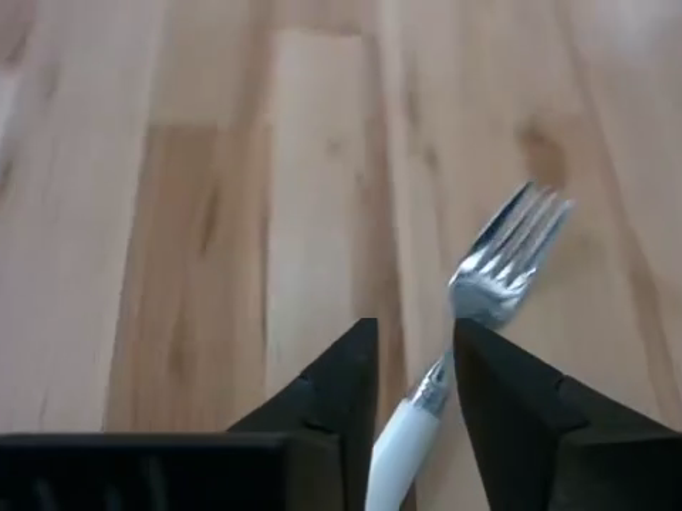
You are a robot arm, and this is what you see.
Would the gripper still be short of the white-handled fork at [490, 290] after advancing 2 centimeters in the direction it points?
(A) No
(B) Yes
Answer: B
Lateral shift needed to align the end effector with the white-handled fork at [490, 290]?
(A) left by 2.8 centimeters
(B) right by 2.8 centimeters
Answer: B
